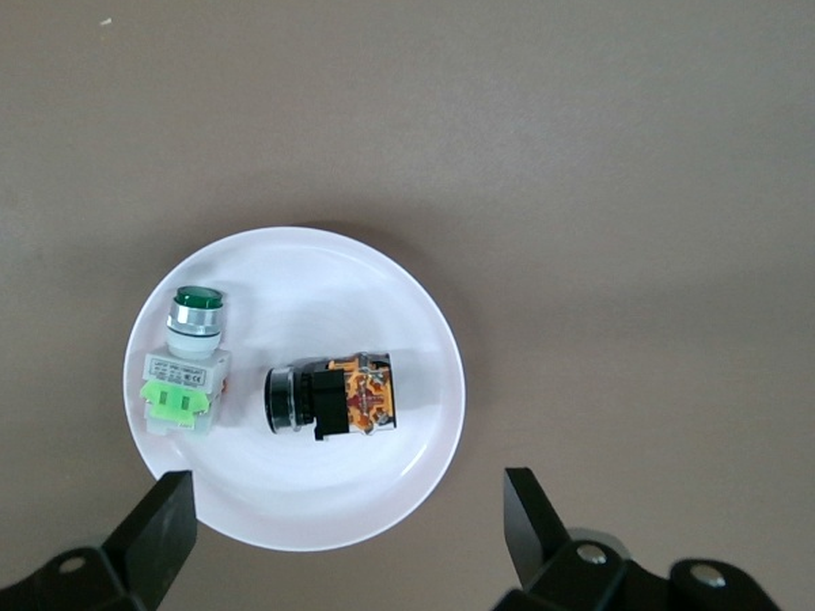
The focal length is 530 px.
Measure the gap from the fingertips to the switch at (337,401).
Approximately 111mm.
